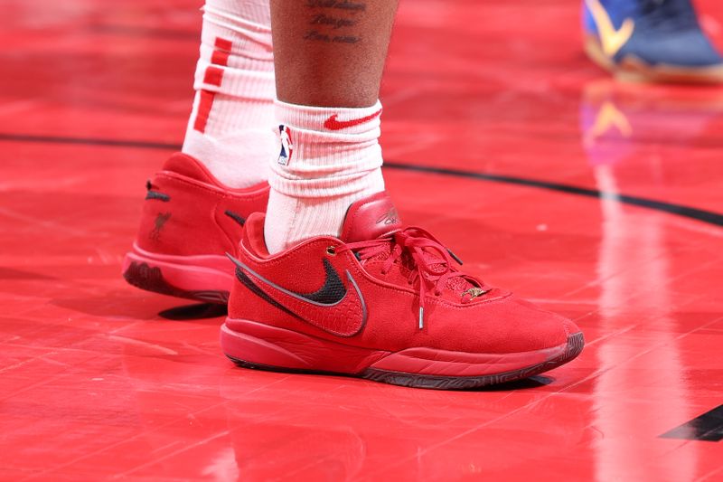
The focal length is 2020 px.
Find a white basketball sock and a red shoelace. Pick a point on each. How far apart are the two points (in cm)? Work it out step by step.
White basketball sock: pixel (320, 170), depth: about 182.6 cm
Red shoelace: pixel (423, 263), depth: about 182.0 cm
Gap in the image plane: about 12.5 cm
Depth gap = 182.6 - 182.0 = 0.6 cm
Total distance = sqrt(gap in the image plane^2 + depth gap^2) = sqrt(12.5^2 + 0.6^2) = 12.5 cm
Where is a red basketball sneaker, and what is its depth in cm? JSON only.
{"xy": [383, 309], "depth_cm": 181.2}
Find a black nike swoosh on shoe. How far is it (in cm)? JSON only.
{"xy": [316, 302], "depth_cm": 182.5}
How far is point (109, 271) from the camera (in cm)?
218.2
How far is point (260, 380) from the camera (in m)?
1.824
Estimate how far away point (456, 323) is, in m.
1.804
